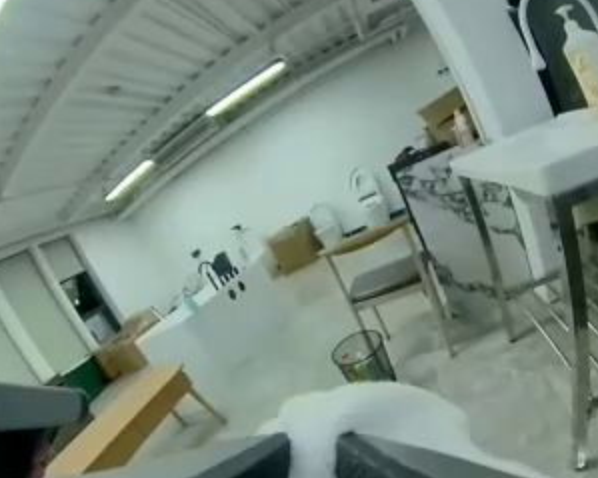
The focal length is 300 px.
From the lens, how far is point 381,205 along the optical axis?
14.922ft

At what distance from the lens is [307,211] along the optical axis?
16.843 feet

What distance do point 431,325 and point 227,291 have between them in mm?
1838

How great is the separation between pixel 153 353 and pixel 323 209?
3434 mm

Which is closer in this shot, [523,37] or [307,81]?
[523,37]

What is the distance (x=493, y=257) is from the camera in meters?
1.020

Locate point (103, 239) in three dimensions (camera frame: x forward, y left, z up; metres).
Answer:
(5.218, 3.702, 0.092)

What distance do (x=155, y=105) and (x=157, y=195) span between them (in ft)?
7.920

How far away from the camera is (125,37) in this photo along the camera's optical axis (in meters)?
2.237

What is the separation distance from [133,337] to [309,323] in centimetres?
292.4

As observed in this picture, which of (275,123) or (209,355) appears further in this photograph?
(275,123)

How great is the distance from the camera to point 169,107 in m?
3.752

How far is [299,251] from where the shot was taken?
474.1 cm

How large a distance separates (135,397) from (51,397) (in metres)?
1.601

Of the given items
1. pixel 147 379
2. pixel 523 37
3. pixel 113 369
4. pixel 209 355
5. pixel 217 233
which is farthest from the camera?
pixel 217 233

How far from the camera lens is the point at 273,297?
3.285 metres

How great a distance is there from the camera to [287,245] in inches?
187.28

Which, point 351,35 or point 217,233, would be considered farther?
point 217,233

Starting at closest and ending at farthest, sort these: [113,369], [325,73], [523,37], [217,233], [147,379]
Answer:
1. [523,37]
2. [147,379]
3. [113,369]
4. [325,73]
5. [217,233]

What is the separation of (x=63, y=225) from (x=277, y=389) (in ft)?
16.991

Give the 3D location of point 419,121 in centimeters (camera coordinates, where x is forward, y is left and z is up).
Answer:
(438.0, -180.7, 185.1)

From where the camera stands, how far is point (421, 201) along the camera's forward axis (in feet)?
4.499

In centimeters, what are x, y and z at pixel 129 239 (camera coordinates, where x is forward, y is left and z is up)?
(562.2, 337.3, 7.2)
